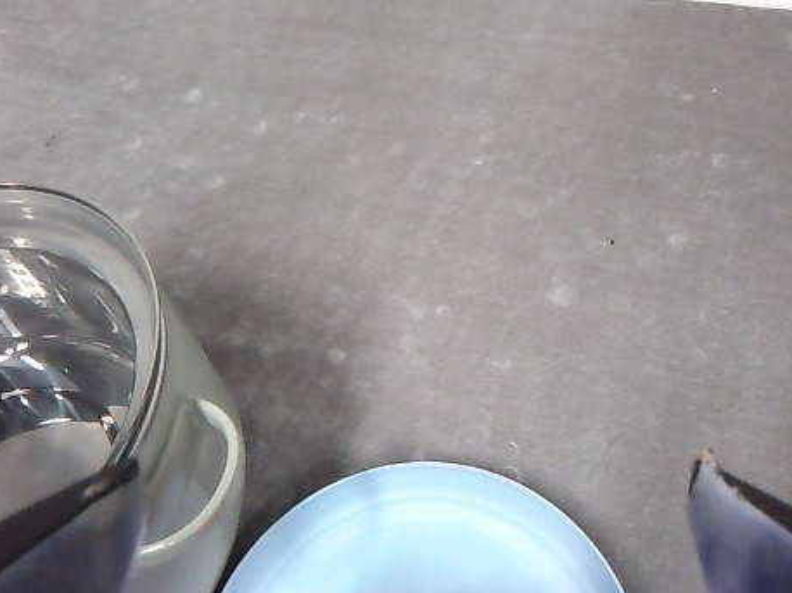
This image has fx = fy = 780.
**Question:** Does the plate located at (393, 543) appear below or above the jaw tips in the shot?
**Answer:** below

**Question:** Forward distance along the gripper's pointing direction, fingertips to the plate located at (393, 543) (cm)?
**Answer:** 21.7cm

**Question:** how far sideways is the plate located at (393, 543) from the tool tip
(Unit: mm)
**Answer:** 13mm left

